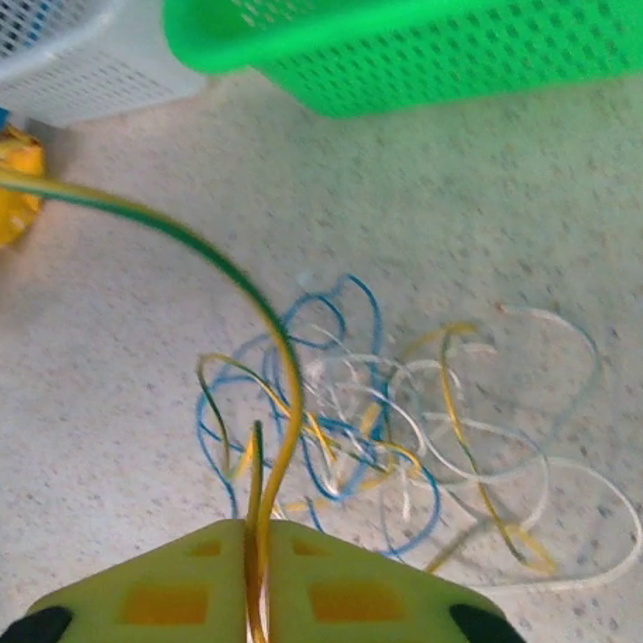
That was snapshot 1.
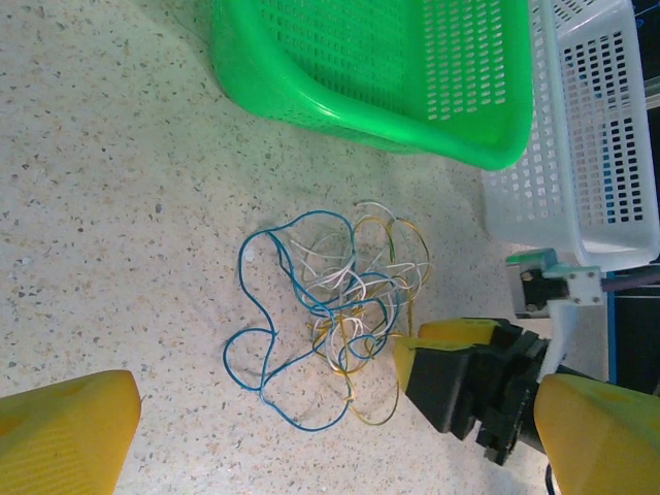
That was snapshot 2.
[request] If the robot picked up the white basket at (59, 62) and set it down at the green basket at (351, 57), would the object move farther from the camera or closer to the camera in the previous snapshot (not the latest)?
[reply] Closer.
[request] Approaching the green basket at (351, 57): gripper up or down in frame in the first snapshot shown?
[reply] Up.
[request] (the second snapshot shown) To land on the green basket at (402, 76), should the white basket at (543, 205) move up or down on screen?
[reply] Up.
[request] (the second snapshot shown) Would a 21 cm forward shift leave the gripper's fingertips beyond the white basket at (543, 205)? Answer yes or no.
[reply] No.
